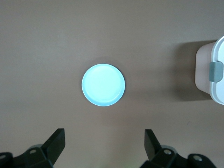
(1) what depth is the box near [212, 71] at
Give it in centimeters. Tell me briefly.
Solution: In camera coordinates, the box near [212, 71] has a depth of 43.8 centimeters.
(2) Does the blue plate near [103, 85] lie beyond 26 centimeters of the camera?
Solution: Yes.
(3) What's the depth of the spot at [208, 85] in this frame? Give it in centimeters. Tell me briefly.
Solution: The spot at [208, 85] lies at roughly 47.2 centimeters from the camera.
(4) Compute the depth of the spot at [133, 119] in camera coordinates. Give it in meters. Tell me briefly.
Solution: The distance between the lens and the spot at [133, 119] is 0.630 meters.
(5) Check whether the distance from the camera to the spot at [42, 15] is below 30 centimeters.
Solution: No.
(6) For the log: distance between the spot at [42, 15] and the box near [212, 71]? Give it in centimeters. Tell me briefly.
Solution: The estimated distance from the box near [212, 71] to the spot at [42, 15] is 66.8 centimeters.
